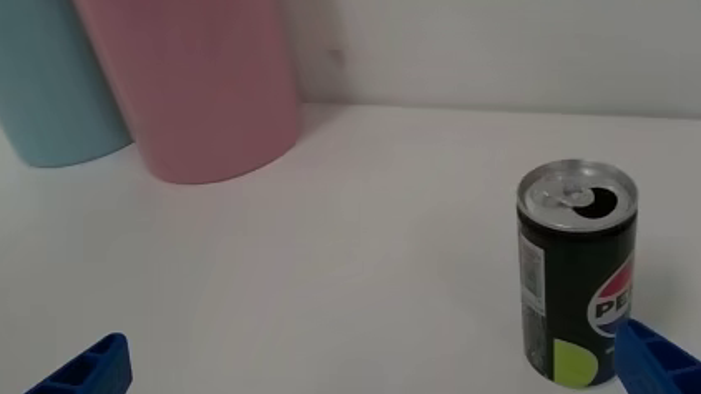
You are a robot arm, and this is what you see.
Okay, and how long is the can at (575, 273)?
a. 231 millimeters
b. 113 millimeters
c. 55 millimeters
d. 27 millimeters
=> b
